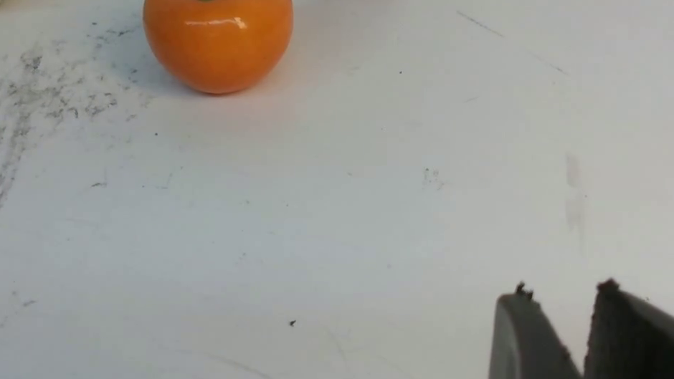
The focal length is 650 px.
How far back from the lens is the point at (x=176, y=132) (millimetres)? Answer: ~348 millimetres
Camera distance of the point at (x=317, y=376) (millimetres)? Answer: ~243 millimetres
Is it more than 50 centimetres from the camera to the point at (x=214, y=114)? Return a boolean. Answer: False
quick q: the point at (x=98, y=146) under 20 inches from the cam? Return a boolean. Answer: True
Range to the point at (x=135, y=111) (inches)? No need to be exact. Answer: ~14 inches
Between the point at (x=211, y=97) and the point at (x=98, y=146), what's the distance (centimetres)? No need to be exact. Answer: ~7 centimetres
